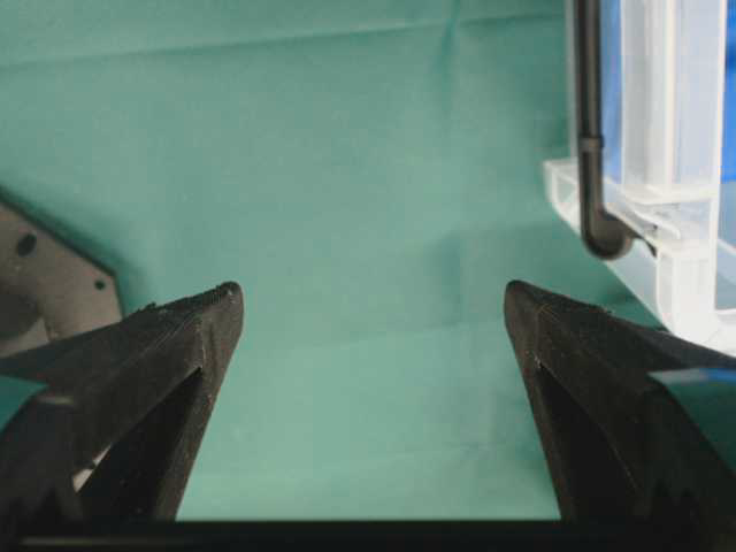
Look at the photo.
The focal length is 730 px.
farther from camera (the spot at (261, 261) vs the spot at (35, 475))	The spot at (261, 261).
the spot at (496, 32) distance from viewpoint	36 cm.
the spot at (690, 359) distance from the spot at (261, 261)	30 cm.
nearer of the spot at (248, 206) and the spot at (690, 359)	The spot at (690, 359).
